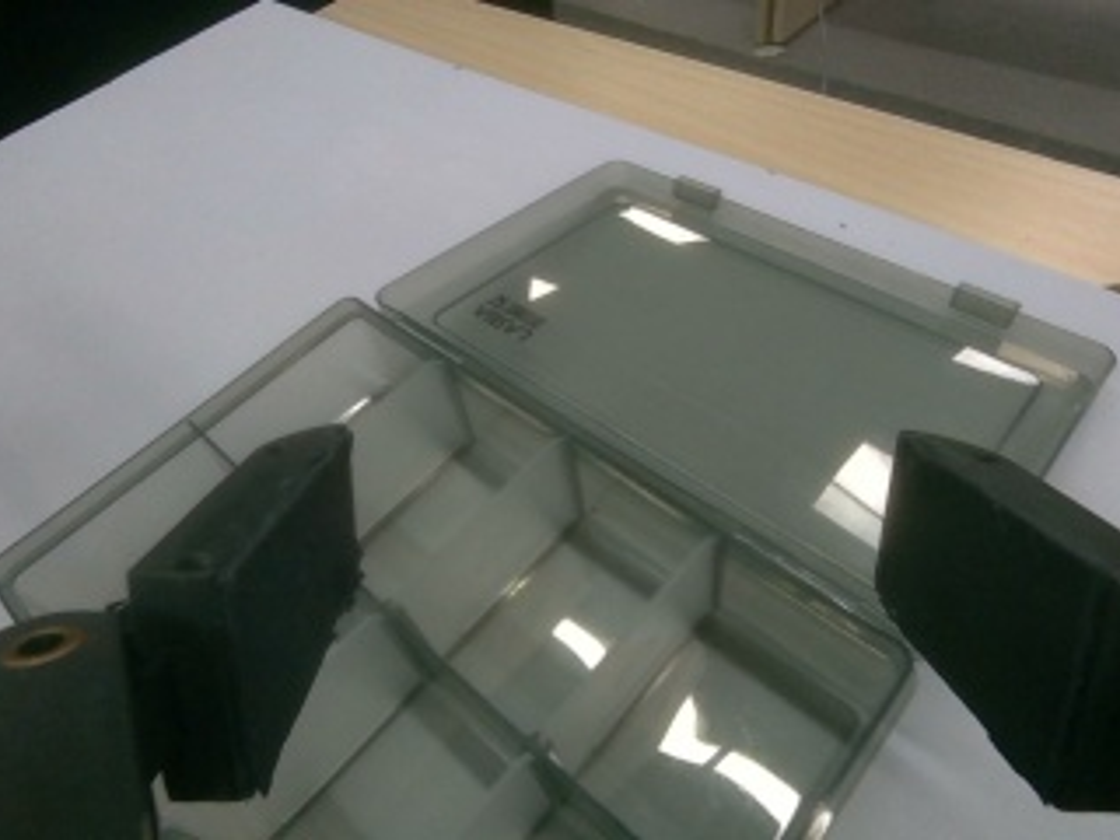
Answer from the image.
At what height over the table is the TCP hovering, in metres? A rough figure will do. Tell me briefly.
The tips are 0.11 m up.
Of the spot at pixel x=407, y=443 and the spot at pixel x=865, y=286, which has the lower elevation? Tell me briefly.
It's the spot at pixel x=865, y=286.
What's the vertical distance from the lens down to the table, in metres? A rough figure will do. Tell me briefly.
The camera is at 0.20 m.
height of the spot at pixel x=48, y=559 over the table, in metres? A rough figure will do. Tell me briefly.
Its height is 0.04 m.
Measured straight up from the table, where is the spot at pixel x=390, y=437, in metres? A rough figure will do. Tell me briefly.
Its height is 0.03 m.
